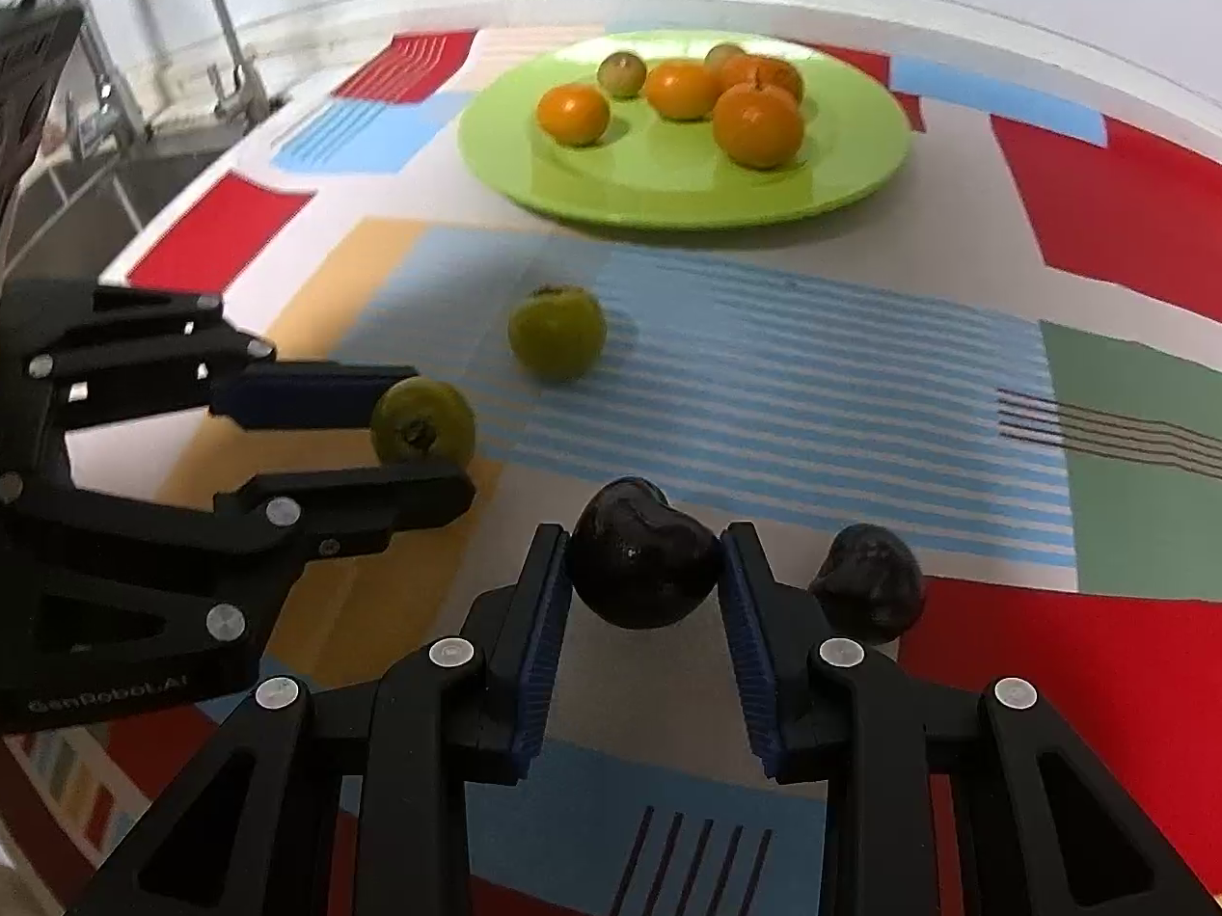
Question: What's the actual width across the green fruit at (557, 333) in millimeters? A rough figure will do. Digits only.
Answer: 29

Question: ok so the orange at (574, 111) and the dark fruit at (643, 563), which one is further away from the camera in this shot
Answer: orange

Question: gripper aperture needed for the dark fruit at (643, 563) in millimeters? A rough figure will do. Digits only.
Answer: 29

